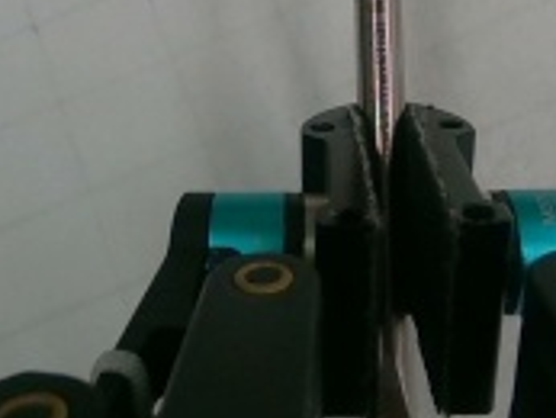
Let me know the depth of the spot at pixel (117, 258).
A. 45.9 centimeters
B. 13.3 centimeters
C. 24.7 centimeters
B
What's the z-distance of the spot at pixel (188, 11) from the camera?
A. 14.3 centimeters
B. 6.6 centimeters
A
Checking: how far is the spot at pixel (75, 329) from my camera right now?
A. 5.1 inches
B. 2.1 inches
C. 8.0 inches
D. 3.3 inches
A
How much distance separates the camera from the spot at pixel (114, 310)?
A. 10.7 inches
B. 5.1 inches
B
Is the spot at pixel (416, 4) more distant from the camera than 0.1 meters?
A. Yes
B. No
A
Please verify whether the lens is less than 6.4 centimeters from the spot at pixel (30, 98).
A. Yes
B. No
B
